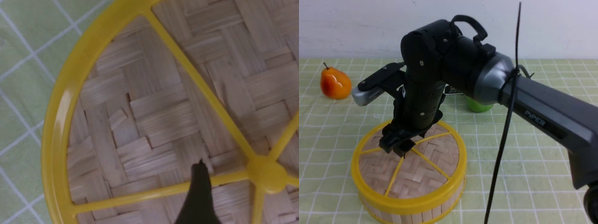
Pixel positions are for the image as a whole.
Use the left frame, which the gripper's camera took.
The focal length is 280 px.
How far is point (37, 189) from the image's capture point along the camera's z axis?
0.628 ft

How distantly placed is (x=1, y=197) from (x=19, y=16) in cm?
12.3

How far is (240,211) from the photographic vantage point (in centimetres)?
16.6

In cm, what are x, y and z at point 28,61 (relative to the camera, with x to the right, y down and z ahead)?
(-8.0, -3.4, 19.0)

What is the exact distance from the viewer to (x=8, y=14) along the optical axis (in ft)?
0.625

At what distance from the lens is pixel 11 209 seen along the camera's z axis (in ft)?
0.632

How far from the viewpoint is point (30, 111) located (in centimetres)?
19.1

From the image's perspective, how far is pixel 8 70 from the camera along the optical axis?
191 mm

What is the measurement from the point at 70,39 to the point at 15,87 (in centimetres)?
5.0

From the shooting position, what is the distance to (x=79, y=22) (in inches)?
7.38

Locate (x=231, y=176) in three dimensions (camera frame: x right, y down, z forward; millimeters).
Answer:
(48, 38, 164)

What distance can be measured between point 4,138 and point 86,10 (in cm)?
10.2

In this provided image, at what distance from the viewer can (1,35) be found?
19.1cm

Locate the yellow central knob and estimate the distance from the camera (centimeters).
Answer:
(266, 177), 15.8 centimeters

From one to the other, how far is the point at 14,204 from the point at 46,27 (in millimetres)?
121
